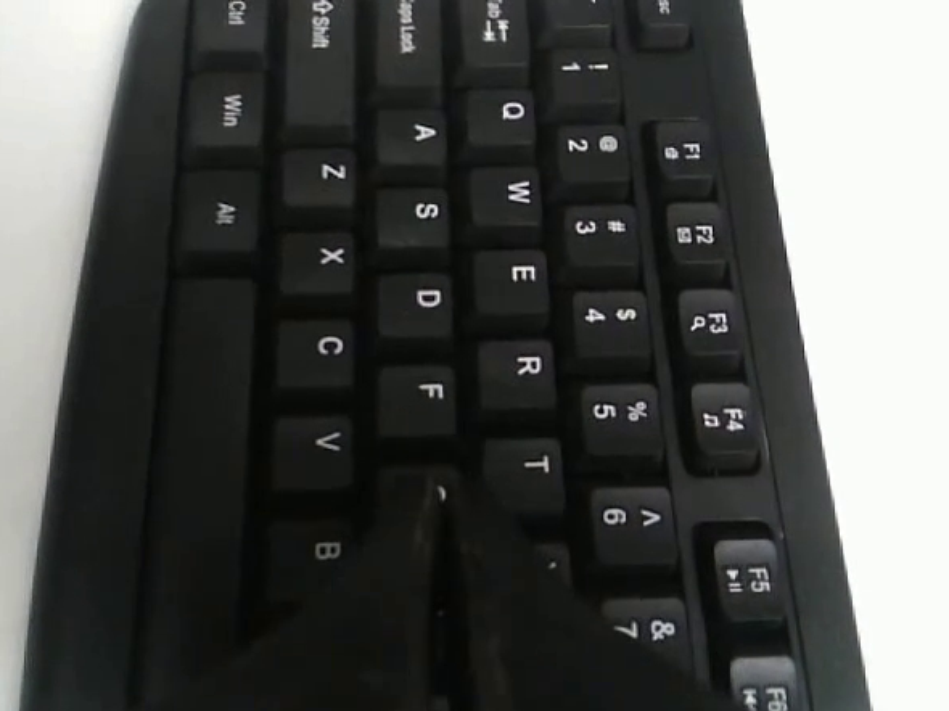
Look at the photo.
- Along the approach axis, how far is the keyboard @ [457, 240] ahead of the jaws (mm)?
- About 57 millimetres along the axis.
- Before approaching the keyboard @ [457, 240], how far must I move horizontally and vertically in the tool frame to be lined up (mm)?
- Move the gripper 4 millimetres right and 39 millimetres up.
